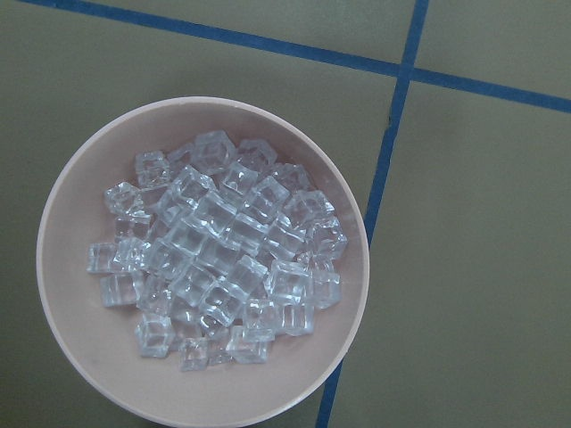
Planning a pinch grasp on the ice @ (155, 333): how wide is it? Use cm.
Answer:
around 2.7 cm
